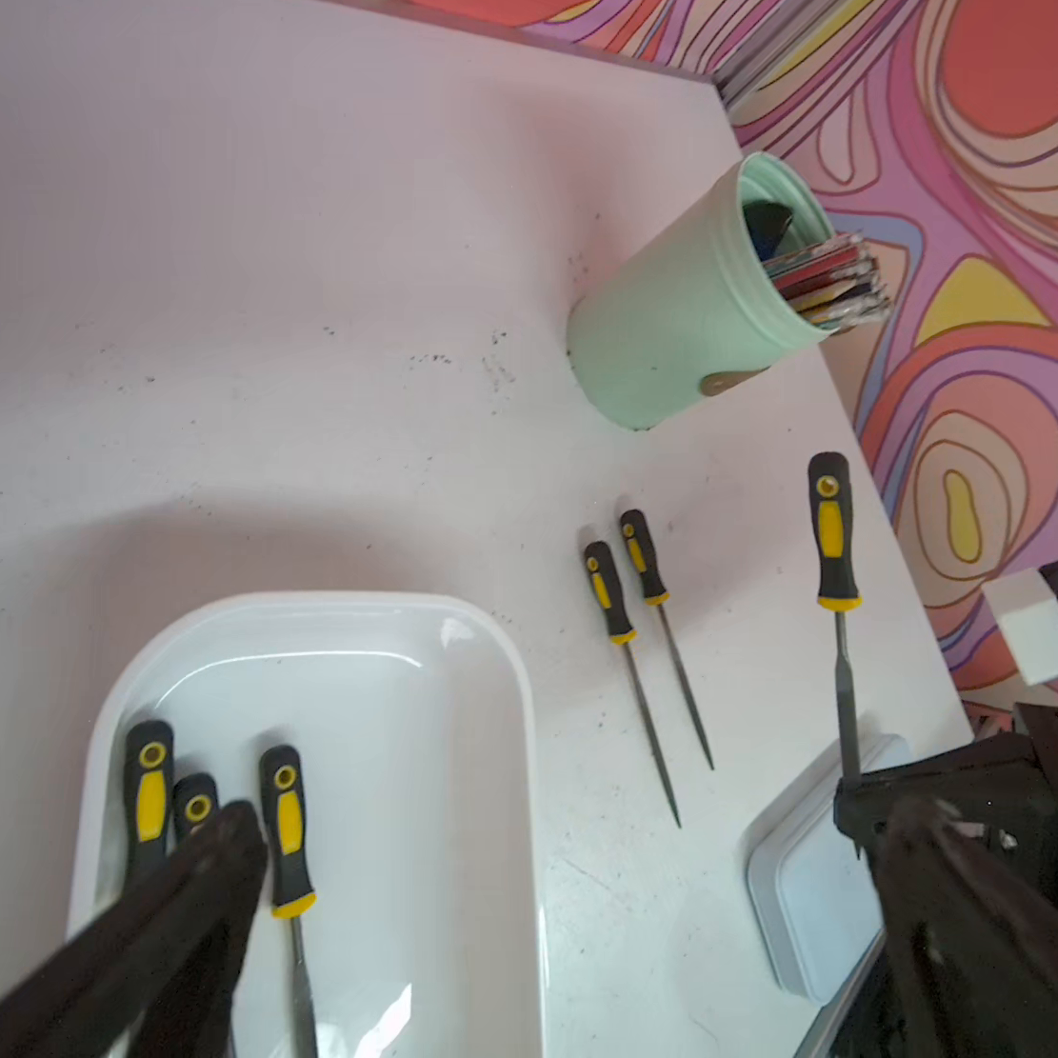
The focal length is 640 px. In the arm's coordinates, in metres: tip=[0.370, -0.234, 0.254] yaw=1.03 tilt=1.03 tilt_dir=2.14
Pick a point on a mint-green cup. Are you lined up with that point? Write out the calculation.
Mint-green cup: pixel (684, 326)
Where the gripper would land if lowered vertically: (236, 796)
Error right in the image ≈ 0.182 m
Error up in the image ≈ 0.237 m
Image right, in the arm's axes = (cos(yaw), sin(yaw)) = (cos(1.03), sin(1.03)) = (0.515, 0.857)
Image up, in the arm's axes = (-sin(yaw), cos(yaw)) = (-0.857, 0.515)
Move = error right × image right + error up × image up = 0.182 × (0.515, 0.857) + 0.237 × (-0.857, 0.515) = (-0.109, 0.278) m
Goal = tip + move = (0.370, -0.234) + (-0.109, 0.278) = (0.261, 0.044) m
Distance to move = √((-0.109)² + 0.278²) = 0.299 m
Lined up (within 0.02 m)? 0.299 ≥ 0.02, so no
